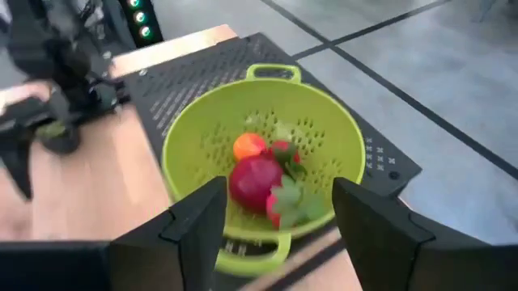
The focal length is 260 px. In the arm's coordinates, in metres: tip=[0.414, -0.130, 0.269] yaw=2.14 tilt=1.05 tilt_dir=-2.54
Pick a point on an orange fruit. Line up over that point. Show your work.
Orange fruit: pixel (248, 144)
Going straight down, the gripper lands at: (279, 239)
Offset right in the picture: about -0.023 m
Offset up in the picture: about 0.097 m
Picture right, in the arm's axes = (cos(yaw), sin(yaw)) = (cos(2.14), sin(2.14)) = (-0.539, 0.842)
Picture up, in the arm's axes = (-sin(yaw), cos(yaw)) = (-0.842, -0.539)
Move = offset right * picture right + offset up * picture up = -0.023 * (-0.539, 0.842) + 0.097 * (-0.842, -0.539) = (-0.069, -0.072) m
Target = tip + move = (0.414, -0.130) + (-0.069, -0.072) = (0.345, -0.202) m
Length of the move = sqrt((-0.069)^2 + (-0.072)^2) = 0.100 m
Already lined up (within 0.02 m)? 0.100 >= 0.02, so no
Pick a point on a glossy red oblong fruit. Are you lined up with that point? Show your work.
Glossy red oblong fruit: pixel (256, 175)
Going straight down, the gripper lands at: (279, 239)
Offset right in the picture: about -0.015 m
Offset up in the picture: about 0.058 m
Picture right, in the arm's axes = (cos(yaw), sin(yaw)) = (cos(2.14), sin(2.14)) = (-0.539, 0.842)
Picture up, in the arm's axes = (-sin(yaw), cos(yaw)) = (-0.842, -0.539)
Move = offset right * picture right + offset up * picture up = -0.015 * (-0.539, 0.842) + 0.058 * (-0.842, -0.539) = (-0.041, -0.044) m
Target = tip + move = (0.414, -0.130) + (-0.041, -0.044) = (0.373, -0.174) m
Length of the move = sqrt((-0.041)^2 + (-0.044)^2) = 0.060 m
Lined up (within 0.02 m)? 0.060 >= 0.02, so no
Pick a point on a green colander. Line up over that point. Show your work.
Green colander: pixel (273, 107)
Going straight down, the gripper lands at: (279, 239)
Offset right in the picture: about 0.001 m
Offset up in the picture: about 0.139 m
Picture right, in the arm's axes = (cos(yaw), sin(yaw)) = (cos(2.14), sin(2.14)) = (-0.539, 0.842)
Picture up, in the arm's axes = (-sin(yaw), cos(yaw)) = (-0.842, -0.539)
Move = offset right * picture right + offset up * picture up = 0.001 * (-0.539, 0.842) + 0.139 * (-0.842, -0.539) = (-0.118, -0.074) m
Target = tip + move = (0.414, -0.130) + (-0.118, -0.074) = (0.296, -0.204) m
Length of the move = sqrt((-0.118)^2 + (-0.074)^2) = 0.139 m
Already lined up (within 0.02 m)? 0.139 >= 0.02, so no
